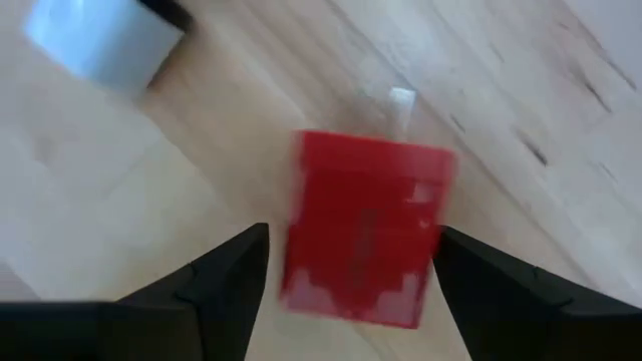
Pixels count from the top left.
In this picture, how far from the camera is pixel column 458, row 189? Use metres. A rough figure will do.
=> 0.11
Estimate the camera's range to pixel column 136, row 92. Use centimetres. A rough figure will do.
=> 11
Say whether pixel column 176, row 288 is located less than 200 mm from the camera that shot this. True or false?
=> True.
